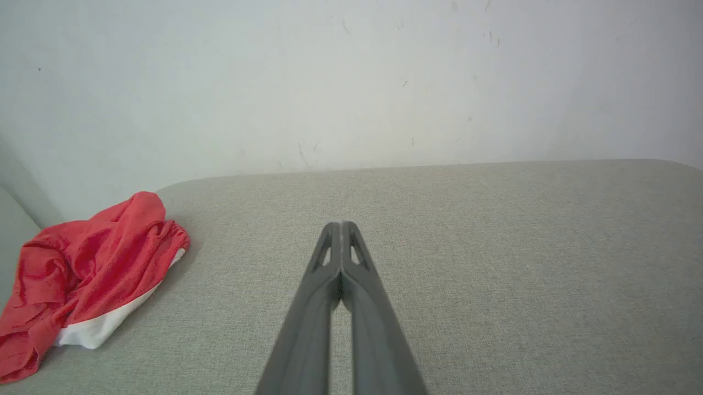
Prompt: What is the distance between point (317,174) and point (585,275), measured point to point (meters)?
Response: ~0.384 meters.

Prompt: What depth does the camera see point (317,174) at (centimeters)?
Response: ~48.6 centimeters.

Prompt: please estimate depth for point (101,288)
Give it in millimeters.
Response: ~244 millimeters.

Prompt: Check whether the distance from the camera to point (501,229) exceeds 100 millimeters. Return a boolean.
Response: True

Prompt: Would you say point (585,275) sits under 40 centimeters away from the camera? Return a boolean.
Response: True

